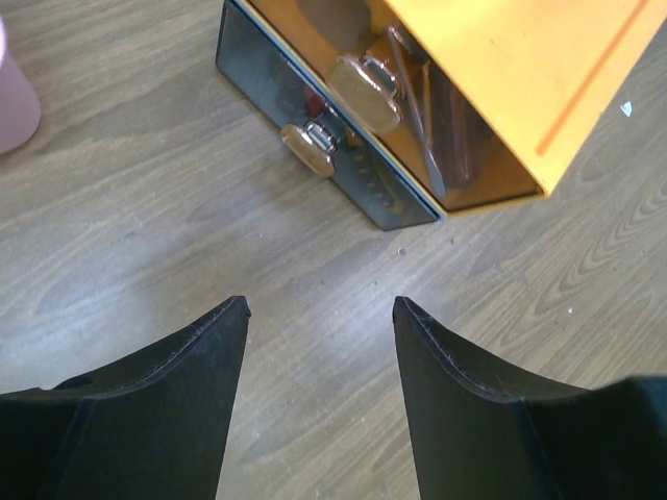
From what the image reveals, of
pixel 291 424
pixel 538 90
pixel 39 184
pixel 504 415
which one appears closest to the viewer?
pixel 504 415

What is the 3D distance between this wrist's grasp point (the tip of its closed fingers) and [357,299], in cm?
14.6

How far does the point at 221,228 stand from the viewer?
26.2 cm

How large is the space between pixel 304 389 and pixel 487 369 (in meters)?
0.212

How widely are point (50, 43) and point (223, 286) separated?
17.2 cm

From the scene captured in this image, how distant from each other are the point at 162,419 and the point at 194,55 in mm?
249

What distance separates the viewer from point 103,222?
23.8 cm

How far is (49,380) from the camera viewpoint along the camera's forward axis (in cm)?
22.4

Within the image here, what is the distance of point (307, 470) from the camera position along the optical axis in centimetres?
27.4

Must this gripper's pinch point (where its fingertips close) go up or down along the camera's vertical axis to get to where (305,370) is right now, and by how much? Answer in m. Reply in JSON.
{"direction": "down", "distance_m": 0.059}

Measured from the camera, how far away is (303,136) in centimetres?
23.0

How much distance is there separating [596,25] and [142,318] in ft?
0.922

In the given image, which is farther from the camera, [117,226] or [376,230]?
[376,230]

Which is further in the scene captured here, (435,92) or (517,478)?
(435,92)

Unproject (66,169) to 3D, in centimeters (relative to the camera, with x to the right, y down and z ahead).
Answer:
(-15.5, -4.9, 23.2)

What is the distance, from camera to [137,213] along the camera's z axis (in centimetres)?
24.4

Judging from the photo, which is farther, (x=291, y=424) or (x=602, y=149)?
(x=602, y=149)

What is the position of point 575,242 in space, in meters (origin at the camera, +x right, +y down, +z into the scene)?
(0.221, -0.012, 0.374)

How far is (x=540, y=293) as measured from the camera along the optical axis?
355 millimetres

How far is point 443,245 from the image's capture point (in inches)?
12.66

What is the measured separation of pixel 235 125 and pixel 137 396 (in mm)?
229

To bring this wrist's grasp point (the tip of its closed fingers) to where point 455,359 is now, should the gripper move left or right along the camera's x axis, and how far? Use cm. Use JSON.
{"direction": "right", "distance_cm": 3.2}

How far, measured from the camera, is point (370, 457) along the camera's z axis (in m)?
0.290

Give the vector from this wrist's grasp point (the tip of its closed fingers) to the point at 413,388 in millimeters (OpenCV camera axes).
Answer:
(28, 19, -34)

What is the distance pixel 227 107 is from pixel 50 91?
0.099 m

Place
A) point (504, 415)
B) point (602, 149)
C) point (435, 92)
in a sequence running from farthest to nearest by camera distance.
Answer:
point (602, 149), point (435, 92), point (504, 415)

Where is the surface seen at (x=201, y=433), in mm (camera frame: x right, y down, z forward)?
(-34, 45, 101)
